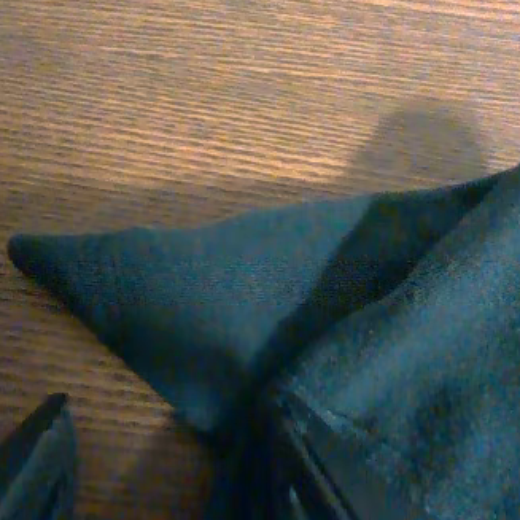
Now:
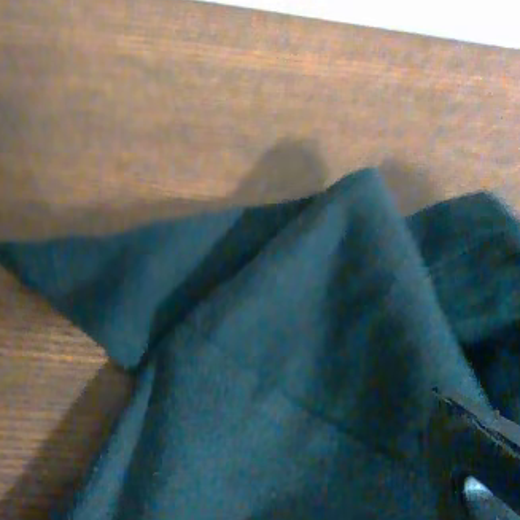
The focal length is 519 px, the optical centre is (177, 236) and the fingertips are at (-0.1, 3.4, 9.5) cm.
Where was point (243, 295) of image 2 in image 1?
[390, 331]
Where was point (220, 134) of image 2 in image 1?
[338, 93]
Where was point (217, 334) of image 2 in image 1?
[349, 387]
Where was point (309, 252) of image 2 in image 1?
[500, 261]
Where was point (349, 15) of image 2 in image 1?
out of view
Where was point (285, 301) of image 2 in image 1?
[457, 343]
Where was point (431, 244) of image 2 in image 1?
out of view
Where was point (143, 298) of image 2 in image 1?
[237, 328]
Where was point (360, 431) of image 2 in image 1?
out of view
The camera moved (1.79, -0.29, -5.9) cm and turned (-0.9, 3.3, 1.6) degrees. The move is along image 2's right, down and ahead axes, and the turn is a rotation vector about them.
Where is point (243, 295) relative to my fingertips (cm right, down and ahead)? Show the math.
In image 1: (390, 331)
Lens distortion: small
With the camera's turn undone = (390, 331) rotated by (0.9, -3.3, -1.6) degrees = (358, 315)
Parallax in x = 358 - 243 = 115 px
Pixels from centre = 358 - 177 = 181 px
Depth = (focal length × move right - pixels from centre × move ahead) / parallax = (519 × 1.79 - 181 × (-5.9)) / 115 = (929.01 - (-1067.9)) / 115 = 1996.91 / 115 = 17.4 cm
Right of the camera = (x - centre x) × depth / focal length = (243 - 177) × 17.4 / 519 = 2.2 cm
Down from the camera = (y - centre y) × depth / focal length = (295 - 236) × 17.4 / 519 = 2.0 cm
Offset = (right, down, depth) - fingertips = (2.2, 2.0, 17.4) - (-0.1, 3.4, 9.5) = (2.3, -1.4, 7.9) cm
Is that point where the fingertips would close? no
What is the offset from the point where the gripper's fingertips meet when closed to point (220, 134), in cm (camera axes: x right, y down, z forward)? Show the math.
In image 1: (338, 93)
Lens distortion: small
With the camera's turn undone = (338, 93) rotated by (0.9, -3.3, -1.6) degrees = (302, 83)
Parallax in x = 302 - 220 = 82 px
Pixels from centre = 302 - 177 = 125 px
Depth = (focal length × move right - pixels from centre × move ahead) / parallax = (519 × 1.79 - 125 × (-5.9)) / 82 = (929.01 - (-737.5)) / 82 = 1666.51 / 82 = 20.3 cm
Right of the camera = (x - centre x) × depth / focal length = (220 - 177) × 20.3 / 519 = 1.7 cm
Down from the camera = (y - centre y) × depth / focal length = (134 - 236) × 20.3 / 519 = -4.0 cm
Offset = (right, down, depth) - fingertips = (1.7, -4.0, 20.3) - (-0.1, 3.4, 9.5) = (1.8, -7.4, 10.8) cm
Is that point where the fingertips would close? no
